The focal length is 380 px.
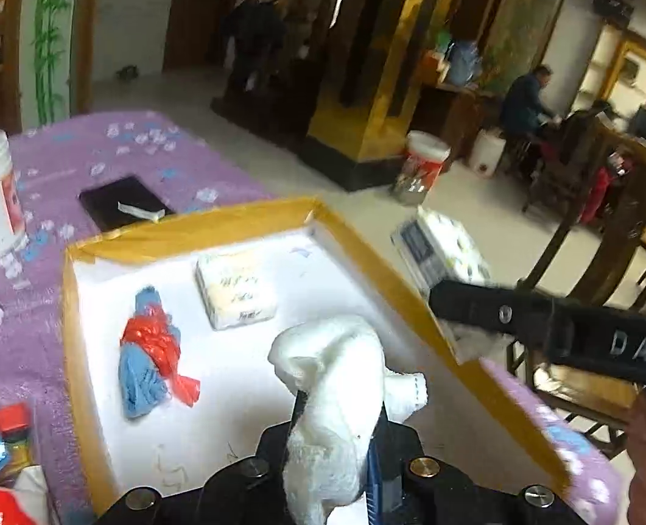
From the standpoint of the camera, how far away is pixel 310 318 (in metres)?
0.287

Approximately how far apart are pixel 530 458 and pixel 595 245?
3389mm

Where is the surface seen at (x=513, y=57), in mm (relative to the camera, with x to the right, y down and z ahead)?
(1908, -2160, 3089)

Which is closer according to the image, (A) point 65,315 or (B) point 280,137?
(A) point 65,315

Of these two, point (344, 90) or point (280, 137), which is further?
point (280, 137)

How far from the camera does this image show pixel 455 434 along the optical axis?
224 mm

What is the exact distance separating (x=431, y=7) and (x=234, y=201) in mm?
2011

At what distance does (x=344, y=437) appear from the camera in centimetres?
7.8

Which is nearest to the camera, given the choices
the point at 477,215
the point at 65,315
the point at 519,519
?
the point at 519,519

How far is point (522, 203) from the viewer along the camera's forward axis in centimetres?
295.7

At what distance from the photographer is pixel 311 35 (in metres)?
3.304

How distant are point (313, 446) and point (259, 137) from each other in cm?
279.5

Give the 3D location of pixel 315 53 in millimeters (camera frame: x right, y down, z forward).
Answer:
(-81, -1917, 3062)

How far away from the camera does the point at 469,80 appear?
228.5 cm

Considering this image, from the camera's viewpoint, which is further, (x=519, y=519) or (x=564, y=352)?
(x=564, y=352)

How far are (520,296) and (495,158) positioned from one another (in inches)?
137.33

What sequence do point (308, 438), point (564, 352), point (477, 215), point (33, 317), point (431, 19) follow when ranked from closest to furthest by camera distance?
point (308, 438)
point (564, 352)
point (33, 317)
point (431, 19)
point (477, 215)

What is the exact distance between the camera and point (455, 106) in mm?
2416

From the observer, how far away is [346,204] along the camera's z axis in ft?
6.911

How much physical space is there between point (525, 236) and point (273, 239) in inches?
101.64

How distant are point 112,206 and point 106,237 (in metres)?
0.122

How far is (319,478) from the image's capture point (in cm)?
7.2

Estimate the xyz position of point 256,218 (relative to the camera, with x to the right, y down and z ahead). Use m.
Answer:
(-0.060, -0.040, 0.334)
